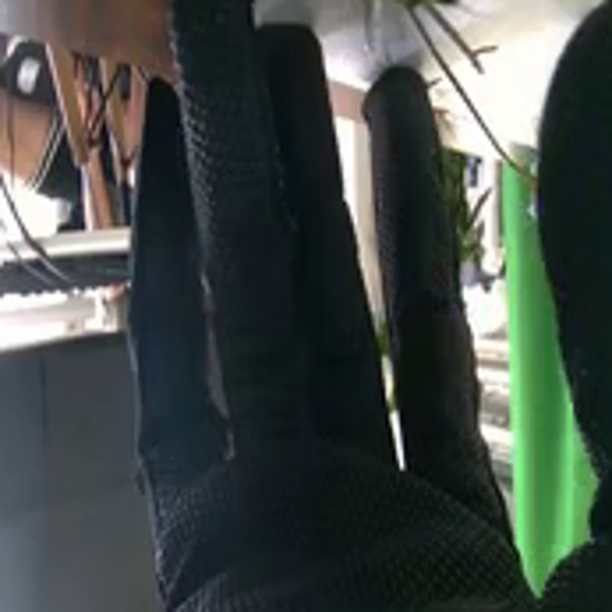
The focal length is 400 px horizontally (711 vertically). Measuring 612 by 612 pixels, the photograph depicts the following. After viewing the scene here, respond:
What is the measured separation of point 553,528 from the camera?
1.429 metres

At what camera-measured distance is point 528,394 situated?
1444mm

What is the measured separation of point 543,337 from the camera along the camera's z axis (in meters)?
1.391

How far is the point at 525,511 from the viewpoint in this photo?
59.40 inches

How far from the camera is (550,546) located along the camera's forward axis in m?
1.446

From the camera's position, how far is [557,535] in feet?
4.657

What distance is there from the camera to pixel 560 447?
4.530 feet
